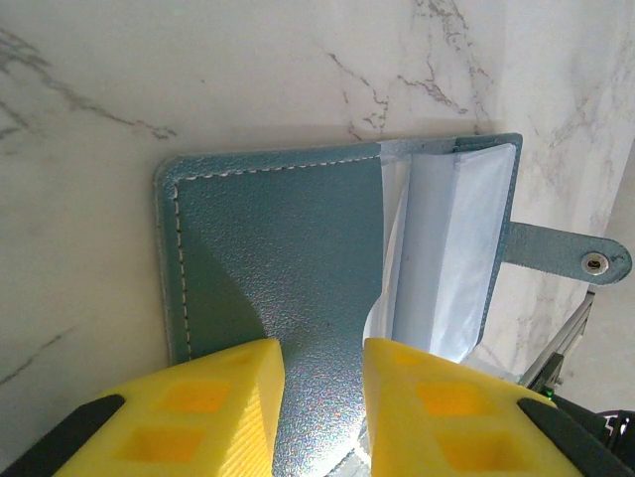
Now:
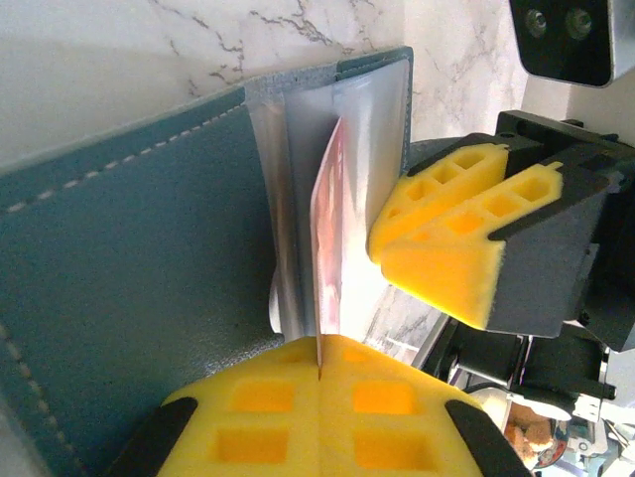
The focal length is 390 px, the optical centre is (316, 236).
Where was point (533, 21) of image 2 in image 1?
moved
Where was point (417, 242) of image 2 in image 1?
moved
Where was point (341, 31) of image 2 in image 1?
[460, 94]
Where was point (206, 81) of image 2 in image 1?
[360, 124]
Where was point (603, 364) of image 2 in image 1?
out of view
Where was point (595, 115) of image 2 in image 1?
out of view
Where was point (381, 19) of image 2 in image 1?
[492, 87]
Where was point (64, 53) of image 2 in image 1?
[285, 95]
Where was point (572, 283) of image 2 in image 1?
out of view
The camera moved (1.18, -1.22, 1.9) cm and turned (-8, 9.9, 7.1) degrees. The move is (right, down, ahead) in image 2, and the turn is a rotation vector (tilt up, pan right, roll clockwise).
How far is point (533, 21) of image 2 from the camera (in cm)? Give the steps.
Match in image 1: it moved, so can't triangulate
Depth by eye: about 13.9 cm
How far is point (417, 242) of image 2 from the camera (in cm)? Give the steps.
Match in image 1: it moved, so can't triangulate
Depth by eye: about 12.8 cm
